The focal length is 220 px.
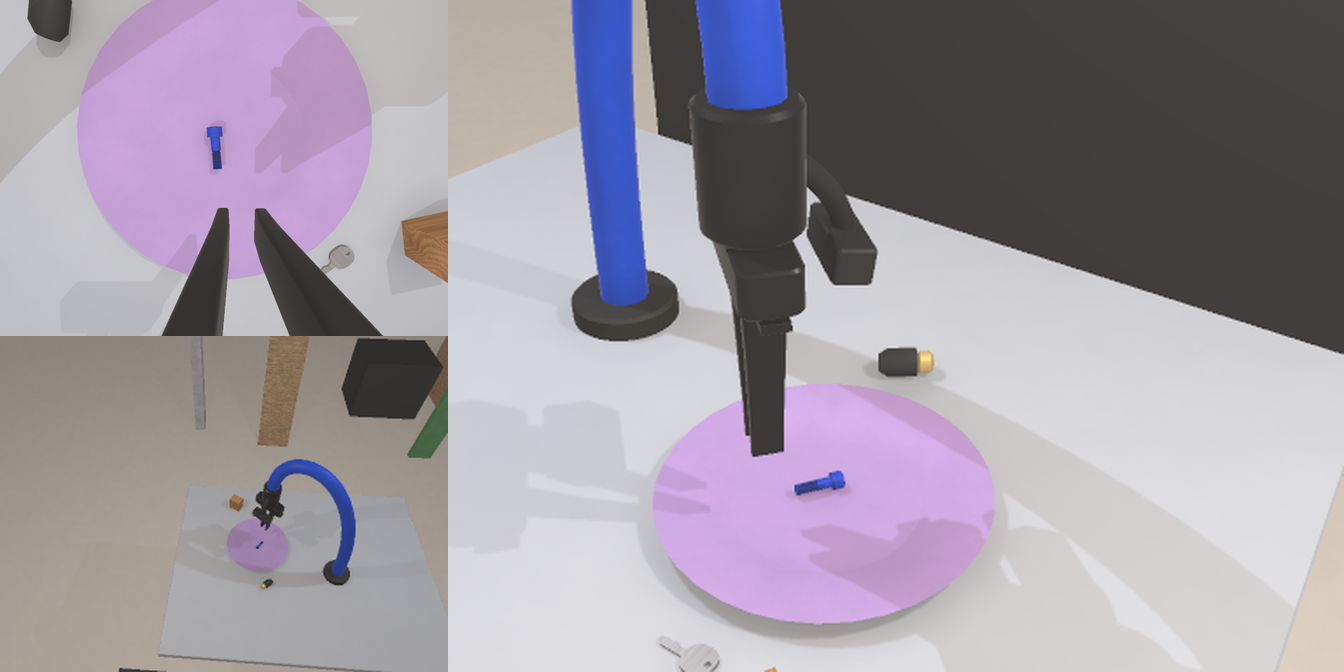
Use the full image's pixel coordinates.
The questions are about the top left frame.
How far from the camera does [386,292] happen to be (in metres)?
0.21

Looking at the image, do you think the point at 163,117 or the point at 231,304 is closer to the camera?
the point at 163,117

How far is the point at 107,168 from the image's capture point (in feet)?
0.58

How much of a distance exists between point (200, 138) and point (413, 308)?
10.22 inches

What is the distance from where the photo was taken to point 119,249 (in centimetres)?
19.9

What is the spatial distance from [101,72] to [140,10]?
0.05m

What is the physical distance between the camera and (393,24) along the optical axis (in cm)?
17.4

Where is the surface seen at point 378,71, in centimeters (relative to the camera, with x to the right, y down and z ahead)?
(12.7, -7.9, 17.9)

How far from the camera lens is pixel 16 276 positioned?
0.20 metres

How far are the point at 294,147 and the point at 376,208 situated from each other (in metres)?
0.10

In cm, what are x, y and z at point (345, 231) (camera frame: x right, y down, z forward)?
(11.0, 5.8, 19.8)

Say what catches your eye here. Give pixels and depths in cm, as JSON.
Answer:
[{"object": "key", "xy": [339, 258], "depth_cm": 19.9}, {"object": "plate", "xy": [261, 108], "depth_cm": 17.8}, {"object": "bolt", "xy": [216, 145], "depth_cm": 17.2}, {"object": "plug", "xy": [50, 18], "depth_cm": 15.2}]

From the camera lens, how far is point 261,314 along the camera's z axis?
210mm

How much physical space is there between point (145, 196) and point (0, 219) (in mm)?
134

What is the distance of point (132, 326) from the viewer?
210 mm

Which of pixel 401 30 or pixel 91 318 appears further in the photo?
pixel 91 318

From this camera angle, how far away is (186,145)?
182 mm
